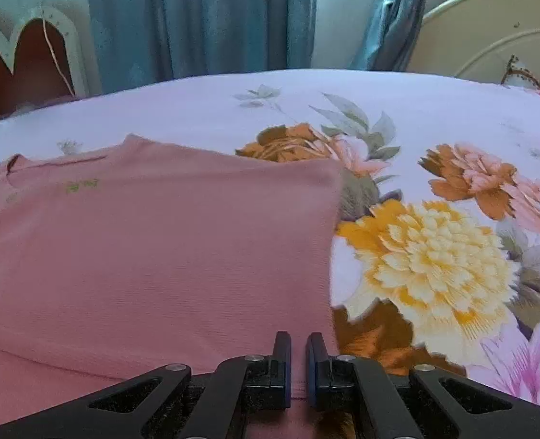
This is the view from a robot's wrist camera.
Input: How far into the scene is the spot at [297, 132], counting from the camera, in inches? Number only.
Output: 13.2
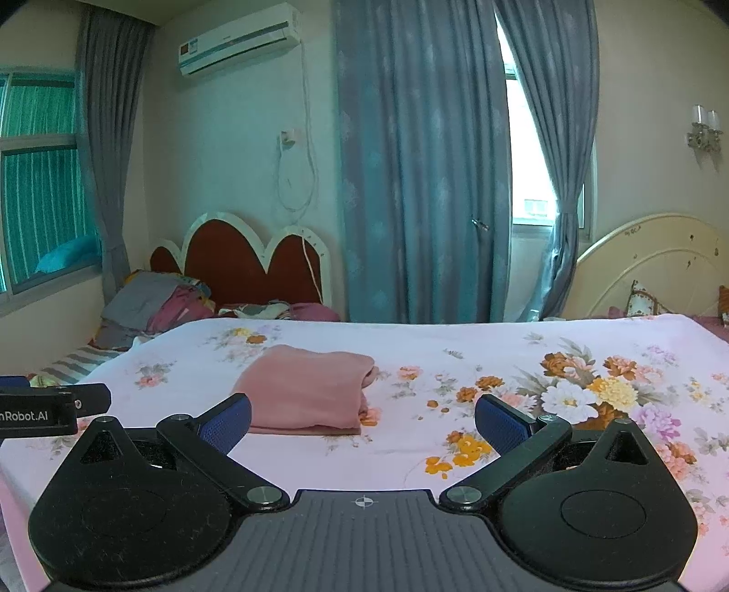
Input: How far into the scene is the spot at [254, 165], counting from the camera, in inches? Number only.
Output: 71.3
